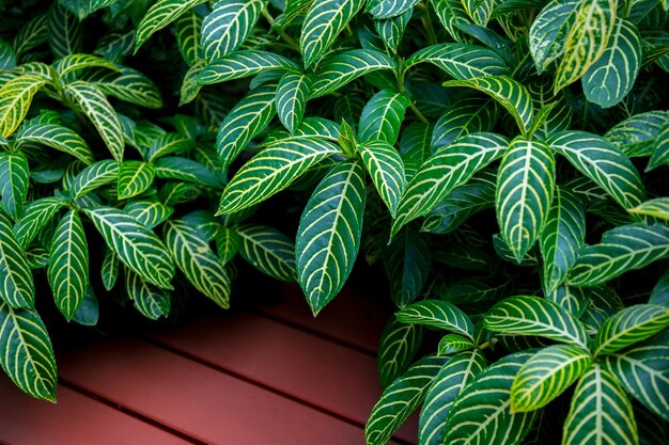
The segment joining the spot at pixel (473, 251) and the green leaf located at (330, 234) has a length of 26 cm.
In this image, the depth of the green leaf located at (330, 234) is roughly 144 cm.
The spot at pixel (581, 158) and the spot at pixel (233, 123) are 46 cm apart.
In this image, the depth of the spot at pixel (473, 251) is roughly 161 cm.
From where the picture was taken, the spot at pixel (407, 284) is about 162 cm away.
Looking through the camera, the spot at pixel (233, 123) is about 157 cm away.
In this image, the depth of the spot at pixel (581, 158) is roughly 139 cm.
